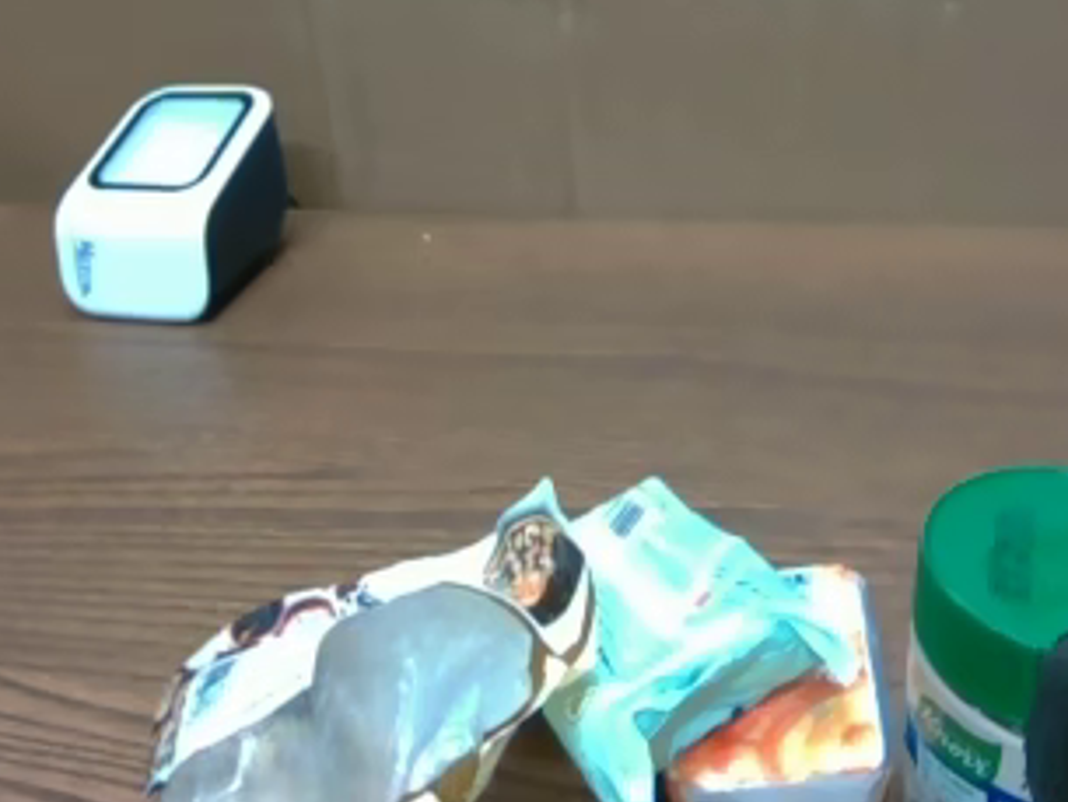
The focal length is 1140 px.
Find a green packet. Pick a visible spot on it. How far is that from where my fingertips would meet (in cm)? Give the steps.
Where the fingertips would meet: pixel (485, 689), depth ≈ 9.5 cm
Green packet: pixel (712, 628), depth ≈ 27.9 cm
Forward = object depth - fingertip depth = 27.9 - 9.5 = 18.4 cm
Right of the fingertips ≈ 5.6 cm
Down from the fingertips ≈ 5.3 cm
Straight-line distance = sqrt(forward^2 + right^2 + down^2) = sqrt(18.4^2 + 5.6^2 + 5.3^2) = 20.0 cm
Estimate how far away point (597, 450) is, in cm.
44.2
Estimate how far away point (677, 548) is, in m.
0.33
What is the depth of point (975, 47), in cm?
55.7
